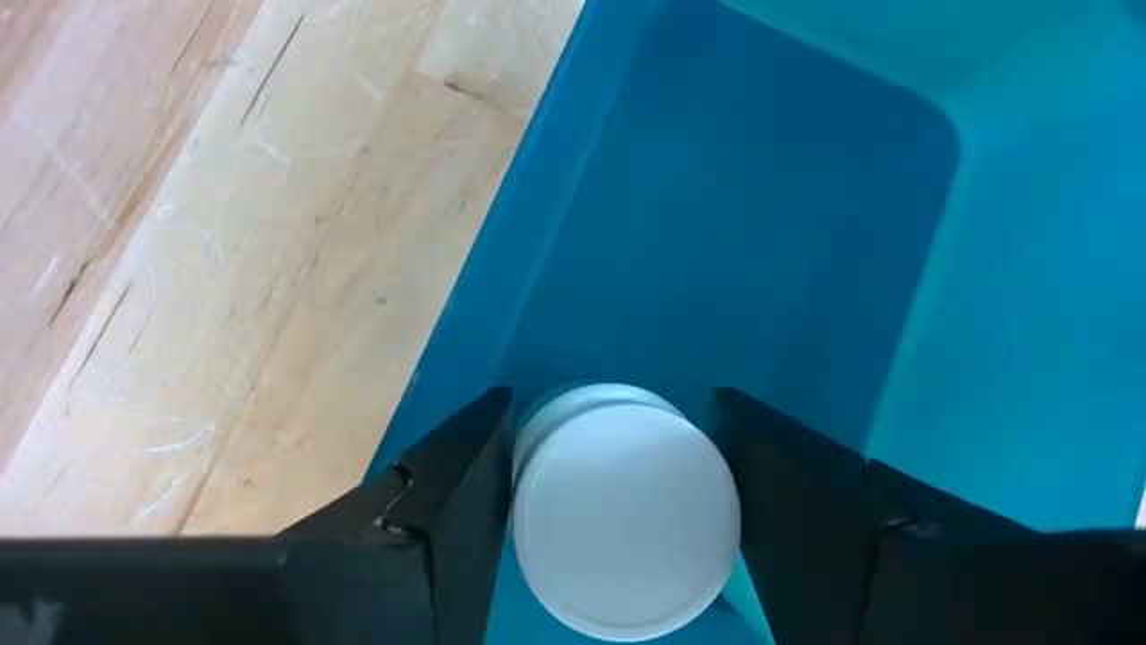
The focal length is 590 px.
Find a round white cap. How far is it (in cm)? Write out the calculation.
Pixel: (627, 502)
Endpoints: (513, 523), (738, 523)
Size in the image = 738 − 513 = 225 px
Real size ≈ 3.1 cm
Depth = focal length × real size / size in the image = 590 × 3.1 / 225 = 8.1 cm
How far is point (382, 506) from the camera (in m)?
0.063
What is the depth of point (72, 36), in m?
0.157
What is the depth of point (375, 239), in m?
0.160
